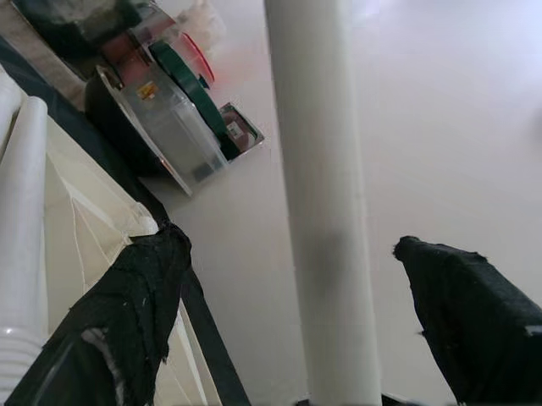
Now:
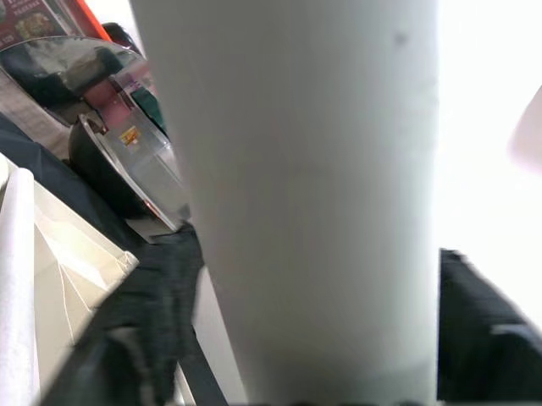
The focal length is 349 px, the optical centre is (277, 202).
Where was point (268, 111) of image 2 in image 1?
out of view
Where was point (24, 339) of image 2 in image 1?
[32, 244]
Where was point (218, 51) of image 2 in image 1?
out of view
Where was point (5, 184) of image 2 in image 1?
[18, 110]
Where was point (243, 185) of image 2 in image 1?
out of view
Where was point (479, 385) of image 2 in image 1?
out of view
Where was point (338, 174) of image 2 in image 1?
out of view
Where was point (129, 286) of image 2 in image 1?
on the gripper
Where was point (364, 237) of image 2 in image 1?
out of view
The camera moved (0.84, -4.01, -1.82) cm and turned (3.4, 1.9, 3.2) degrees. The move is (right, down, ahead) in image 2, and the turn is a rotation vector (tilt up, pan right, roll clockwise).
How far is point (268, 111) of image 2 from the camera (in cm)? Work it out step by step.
Same point in image 1: out of view, so can't triangulate
Depth ≈ 4.9 cm
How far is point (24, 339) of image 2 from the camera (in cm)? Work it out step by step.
Same point in image 1: (32, 244)
Lens distortion: small
Without the rotation = (32, 244) rotated by (-3.4, -1.9, -3.2) degrees = (15, 281)
Parallax in y = 281 - 339 = -58 px
Pixels from centre = 281 - 202 = 79 px
Depth = (focal length * move down - pixels from centre * move ahead) / parallax = (349 * (-4.01) - 79 * (-1.82)) / (-58) = (-1399.49 - (-143.78)) / (-58) = -1255.71 / (-58) = 21.7 cm
